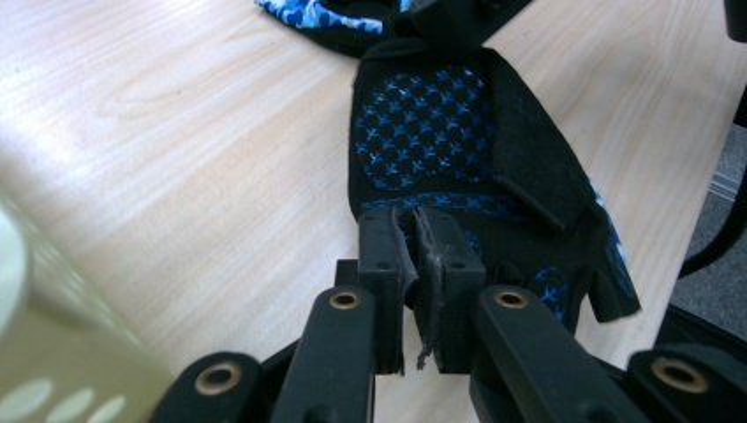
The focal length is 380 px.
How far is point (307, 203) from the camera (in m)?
0.167
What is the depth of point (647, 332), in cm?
14.0
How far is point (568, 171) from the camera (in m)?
0.095
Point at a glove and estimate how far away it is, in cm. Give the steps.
Pixel: (460, 148)
Opposite edges: (354, 97), (615, 234)
Apparent span = √((615 − 354)² + (234 − 97)²) = 295 px
True span ≈ 8.9 cm
Depth = focal length × true span ÷ apparent span = 380 × 8.9 ÷ 295 = 11.5 cm
